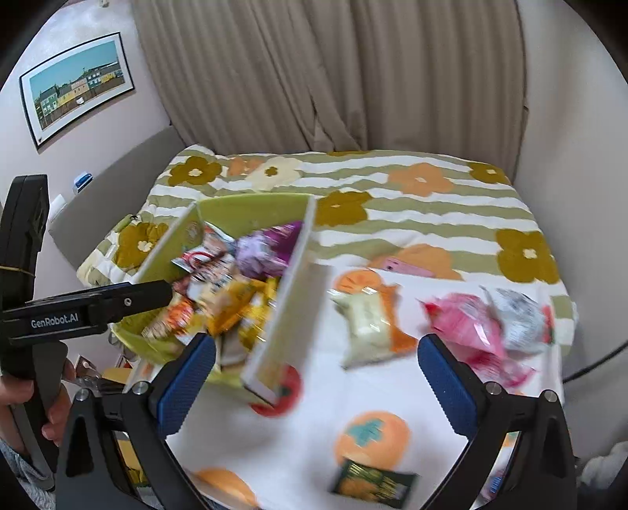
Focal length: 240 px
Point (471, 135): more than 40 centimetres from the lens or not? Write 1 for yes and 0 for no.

1

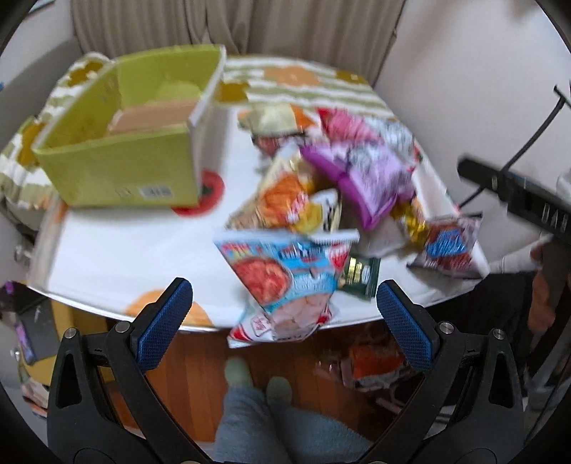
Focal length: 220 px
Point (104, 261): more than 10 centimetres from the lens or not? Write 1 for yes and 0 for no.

1

